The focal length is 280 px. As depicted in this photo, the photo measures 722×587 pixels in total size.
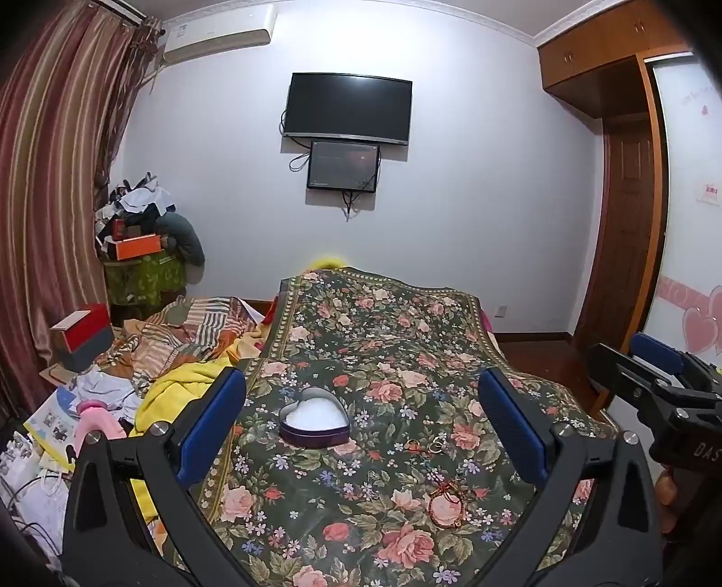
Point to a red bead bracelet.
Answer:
(445,509)

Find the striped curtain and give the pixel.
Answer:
[49,180]

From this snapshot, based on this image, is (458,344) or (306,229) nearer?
(458,344)

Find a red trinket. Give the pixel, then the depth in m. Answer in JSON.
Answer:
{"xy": [412, 445], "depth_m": 0.359}

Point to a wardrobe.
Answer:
(632,225)

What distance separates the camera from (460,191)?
159.0 centimetres

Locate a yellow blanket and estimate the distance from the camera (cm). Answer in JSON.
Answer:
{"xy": [180, 393], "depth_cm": 43.0}

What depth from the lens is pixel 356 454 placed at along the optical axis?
329 millimetres

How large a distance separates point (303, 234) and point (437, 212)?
834 mm

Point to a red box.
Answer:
(81,332)

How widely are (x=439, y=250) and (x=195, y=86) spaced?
2033mm

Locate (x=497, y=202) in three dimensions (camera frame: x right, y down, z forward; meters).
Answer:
(0.898, -0.582, 1.621)

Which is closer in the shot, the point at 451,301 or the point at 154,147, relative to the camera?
the point at 451,301

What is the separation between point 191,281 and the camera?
5.437 feet

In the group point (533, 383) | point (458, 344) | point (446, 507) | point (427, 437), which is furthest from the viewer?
point (458, 344)

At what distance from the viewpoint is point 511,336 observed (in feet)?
6.44

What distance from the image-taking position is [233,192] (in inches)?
59.30

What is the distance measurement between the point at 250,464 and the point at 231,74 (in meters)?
2.02

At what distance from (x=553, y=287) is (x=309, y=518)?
2.29m

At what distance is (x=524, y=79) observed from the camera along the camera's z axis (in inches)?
52.20

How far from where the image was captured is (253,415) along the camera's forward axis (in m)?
0.36

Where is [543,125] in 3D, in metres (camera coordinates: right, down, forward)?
(1.334, -1.212, 1.443)

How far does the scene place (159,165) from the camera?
4.518 ft
